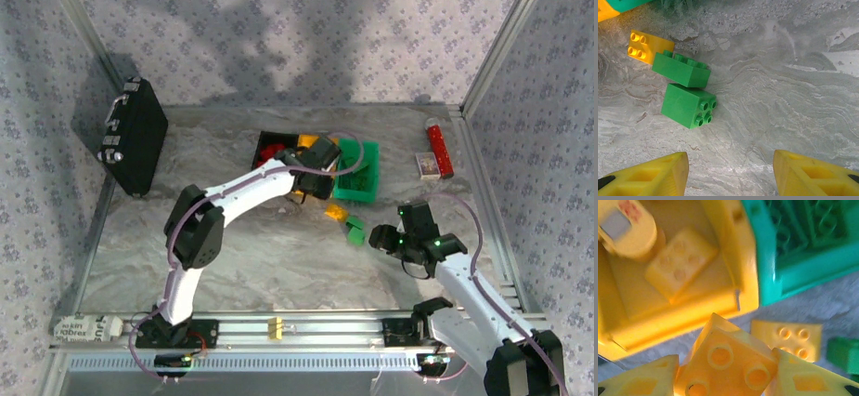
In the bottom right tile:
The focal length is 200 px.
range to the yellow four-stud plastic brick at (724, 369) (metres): 0.077
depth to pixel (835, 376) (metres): 0.070
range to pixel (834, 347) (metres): 0.185
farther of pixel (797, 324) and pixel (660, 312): pixel (797, 324)
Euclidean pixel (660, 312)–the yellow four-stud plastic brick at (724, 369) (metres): 0.083
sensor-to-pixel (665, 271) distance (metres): 0.160
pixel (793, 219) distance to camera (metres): 0.164
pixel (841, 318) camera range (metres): 0.195
